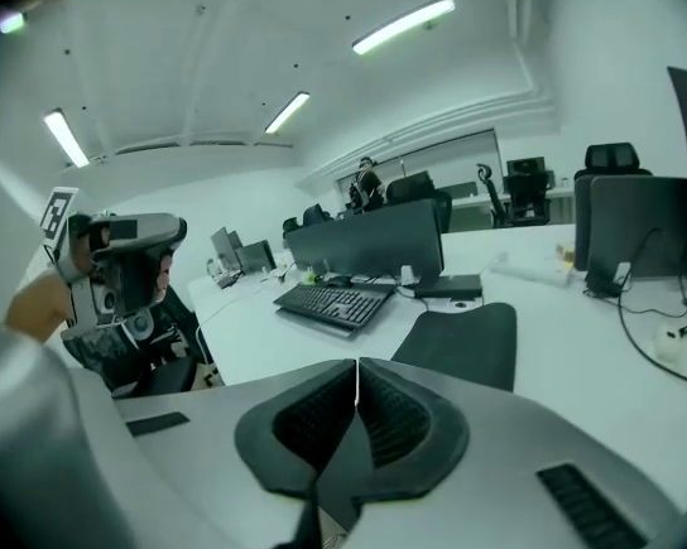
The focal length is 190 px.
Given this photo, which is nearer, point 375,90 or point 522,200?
point 522,200

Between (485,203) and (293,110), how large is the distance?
3195 mm

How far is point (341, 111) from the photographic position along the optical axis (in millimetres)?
3206

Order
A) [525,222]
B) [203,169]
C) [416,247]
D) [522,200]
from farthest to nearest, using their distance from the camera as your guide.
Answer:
[203,169] > [522,200] > [525,222] > [416,247]

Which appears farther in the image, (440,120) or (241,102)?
(241,102)

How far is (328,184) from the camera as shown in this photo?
4496mm

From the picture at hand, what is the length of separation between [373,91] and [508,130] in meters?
2.42

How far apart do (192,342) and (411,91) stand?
4278 millimetres

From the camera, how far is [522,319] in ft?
0.96

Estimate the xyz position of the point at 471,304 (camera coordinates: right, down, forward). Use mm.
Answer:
(308, 77, 404)

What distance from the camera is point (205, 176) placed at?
10.409 feet

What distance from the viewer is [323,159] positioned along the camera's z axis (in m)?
4.10

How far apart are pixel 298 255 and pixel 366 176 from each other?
211.5cm

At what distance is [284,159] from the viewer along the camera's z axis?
4361 millimetres

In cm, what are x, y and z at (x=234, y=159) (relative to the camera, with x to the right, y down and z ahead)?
(-245.0, -248.1, 354.3)

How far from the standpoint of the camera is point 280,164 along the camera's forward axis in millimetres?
4293

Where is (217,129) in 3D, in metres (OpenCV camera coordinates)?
(-2.622, -2.886, 2.944)

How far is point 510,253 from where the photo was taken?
21.52 inches

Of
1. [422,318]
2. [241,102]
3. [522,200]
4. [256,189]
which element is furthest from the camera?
[256,189]

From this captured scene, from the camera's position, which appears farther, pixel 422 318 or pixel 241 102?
pixel 241 102

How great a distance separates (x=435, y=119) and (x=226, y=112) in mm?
3582

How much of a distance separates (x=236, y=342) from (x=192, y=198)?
393.3 cm

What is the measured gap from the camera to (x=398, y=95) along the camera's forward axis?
2.42 meters
